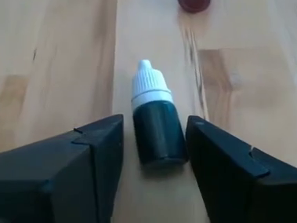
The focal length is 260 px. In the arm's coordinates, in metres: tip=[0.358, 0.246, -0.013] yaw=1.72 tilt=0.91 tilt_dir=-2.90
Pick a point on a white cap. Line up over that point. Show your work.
White cap: pixel (150, 85)
Where the gripper would land: (160, 126)
Error right in the image ≈ -0.002 m
Error up in the image ≈ 0.011 m
Image right, in the arm's axes = (cos(yaw), sin(yaw)) = (cos(1.72), sin(1.72)) = (-0.149, 0.989)
Image up, in the arm's axes = (-sin(yaw), cos(yaw)) = (-0.989, -0.149)
Move = error right · image right + error up · image up = -0.002 · (-0.149, 0.989) + 0.011 · (-0.989, -0.149) = (-0.011, -0.004) m
Target = tip + move = (0.358, 0.246) + (-0.011, -0.004) = (0.347, 0.242) m
Distance to move = √((-0.011)² + (-0.004)²) = 0.012 m
Lined up to begin with (within 0.02 m)? 0.012 < 0.02, so yes
